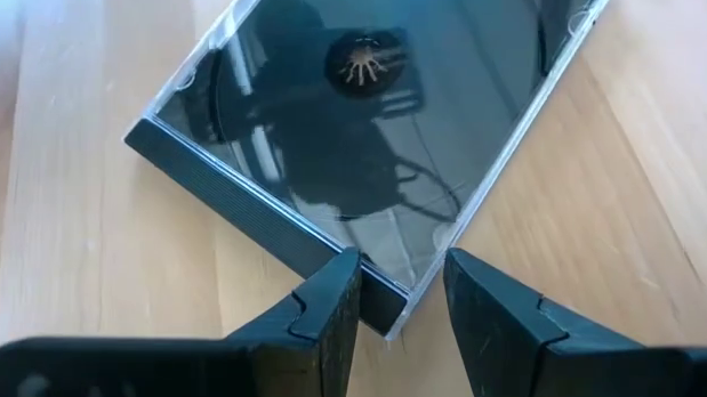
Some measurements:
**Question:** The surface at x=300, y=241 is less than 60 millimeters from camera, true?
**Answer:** no

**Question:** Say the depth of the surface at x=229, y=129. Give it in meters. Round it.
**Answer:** roughly 0.14 meters

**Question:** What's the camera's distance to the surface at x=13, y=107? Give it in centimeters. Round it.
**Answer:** roughly 17 centimeters

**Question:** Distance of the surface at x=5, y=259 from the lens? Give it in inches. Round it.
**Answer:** roughly 6 inches

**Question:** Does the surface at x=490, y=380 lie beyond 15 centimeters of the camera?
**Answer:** no

